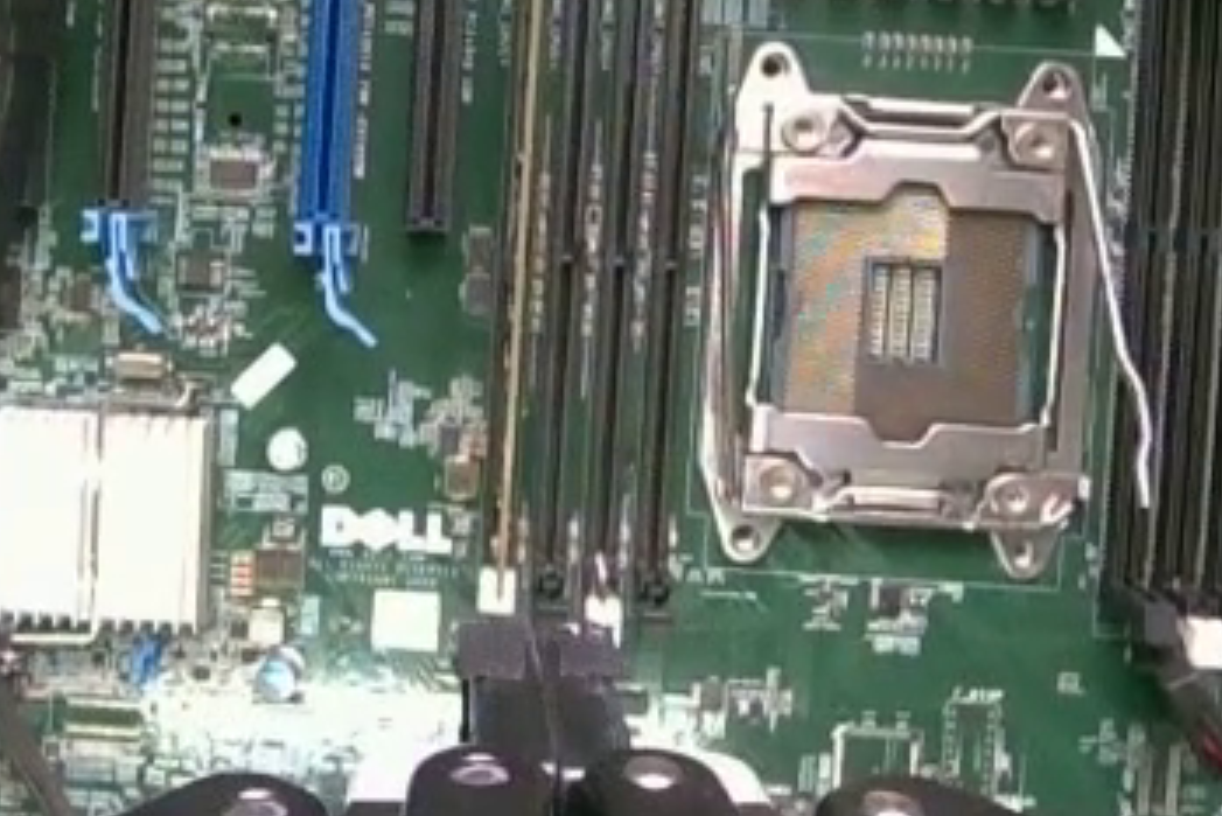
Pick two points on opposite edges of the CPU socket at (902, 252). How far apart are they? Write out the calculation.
True size: about 8.4 cm
Opposite edges: (888, 527), (910, 104)
Size in pixels = sqrt((910 - 888)^2 + (527 - 104)^2) = 424 px
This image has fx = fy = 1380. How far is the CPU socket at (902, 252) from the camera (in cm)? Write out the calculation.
Depth = focal length * true size / size in pixels = 1380 * 8.4 / 424 = 27.3 cm
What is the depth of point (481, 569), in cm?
27.6
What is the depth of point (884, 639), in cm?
27.7
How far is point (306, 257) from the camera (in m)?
0.28
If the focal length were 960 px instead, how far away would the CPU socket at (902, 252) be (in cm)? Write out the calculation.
Depth = focal length * true size / size in pixels = 960 * 8.4 / 424 = 19.0 cm
